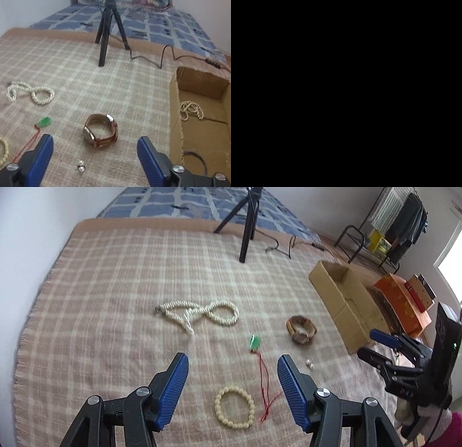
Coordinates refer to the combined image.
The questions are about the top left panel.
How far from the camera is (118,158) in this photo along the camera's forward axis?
23.6 centimetres

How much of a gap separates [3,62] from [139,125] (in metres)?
0.444

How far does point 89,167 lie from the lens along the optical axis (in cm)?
21.9

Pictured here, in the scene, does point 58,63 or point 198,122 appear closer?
point 198,122

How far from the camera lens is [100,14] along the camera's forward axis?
849mm

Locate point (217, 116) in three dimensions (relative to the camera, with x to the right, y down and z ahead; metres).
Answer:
(0.244, 0.052, 0.312)

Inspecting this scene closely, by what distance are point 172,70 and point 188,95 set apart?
0.350 ft

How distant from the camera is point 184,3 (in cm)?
127.1

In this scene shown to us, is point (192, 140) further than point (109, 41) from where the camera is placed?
No

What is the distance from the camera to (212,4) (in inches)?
46.27

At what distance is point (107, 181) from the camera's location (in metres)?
0.206

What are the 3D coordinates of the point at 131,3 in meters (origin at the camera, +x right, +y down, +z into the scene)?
(0.132, -0.649, 0.993)

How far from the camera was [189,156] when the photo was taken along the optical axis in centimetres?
23.6

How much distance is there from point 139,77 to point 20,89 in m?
0.296

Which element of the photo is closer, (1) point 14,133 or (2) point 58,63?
(1) point 14,133

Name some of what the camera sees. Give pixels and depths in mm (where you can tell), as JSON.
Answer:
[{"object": "dark ring", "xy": [194, 160]}, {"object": "black tripod", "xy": [108, 30], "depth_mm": 400}, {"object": "red cord", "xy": [37, 131]}, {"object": "pearl necklace", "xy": [30, 89]}, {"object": "brown-strap watch", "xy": [100, 130], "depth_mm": 272}]

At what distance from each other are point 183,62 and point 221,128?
262 mm

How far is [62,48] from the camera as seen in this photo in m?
0.476
